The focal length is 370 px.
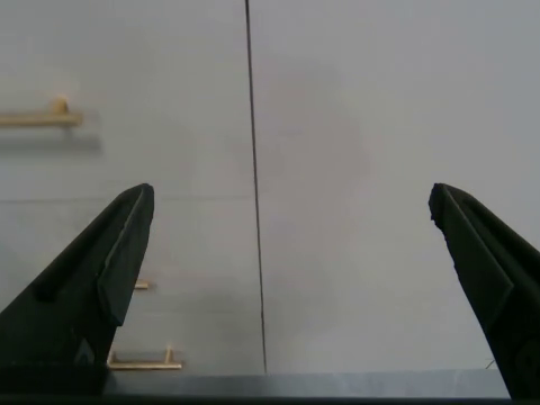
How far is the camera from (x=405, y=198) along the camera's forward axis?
34.1 centimetres

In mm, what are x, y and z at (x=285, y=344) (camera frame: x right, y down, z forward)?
(24, 232, 594)

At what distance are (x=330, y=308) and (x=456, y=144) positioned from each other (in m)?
0.290

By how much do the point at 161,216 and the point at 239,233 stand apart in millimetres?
79

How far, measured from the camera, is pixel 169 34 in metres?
0.228

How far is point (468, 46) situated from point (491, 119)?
2.74 inches

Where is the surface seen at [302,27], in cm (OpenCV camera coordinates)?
(2.0, -10.8, 22.6)

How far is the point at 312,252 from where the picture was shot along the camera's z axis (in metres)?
0.402

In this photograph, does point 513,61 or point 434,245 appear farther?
point 434,245

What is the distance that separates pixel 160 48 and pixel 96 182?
14.5 centimetres

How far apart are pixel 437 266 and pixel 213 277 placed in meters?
0.264

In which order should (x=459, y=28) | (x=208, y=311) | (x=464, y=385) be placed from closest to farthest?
(x=459, y=28) < (x=208, y=311) < (x=464, y=385)

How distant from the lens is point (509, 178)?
323 millimetres

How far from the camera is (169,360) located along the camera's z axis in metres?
0.610

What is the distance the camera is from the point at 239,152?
0.982 ft

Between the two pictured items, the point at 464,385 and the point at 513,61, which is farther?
the point at 464,385

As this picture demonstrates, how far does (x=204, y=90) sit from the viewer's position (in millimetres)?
258

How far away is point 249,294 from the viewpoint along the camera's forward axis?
1.537 feet

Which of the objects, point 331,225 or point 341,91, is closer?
point 341,91

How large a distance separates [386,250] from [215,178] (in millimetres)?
207

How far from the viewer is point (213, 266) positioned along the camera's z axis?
1.378ft

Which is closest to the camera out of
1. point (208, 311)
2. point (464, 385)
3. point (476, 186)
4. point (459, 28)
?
point (459, 28)

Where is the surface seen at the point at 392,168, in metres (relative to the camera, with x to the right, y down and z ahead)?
(0.104, -0.029, 0.313)
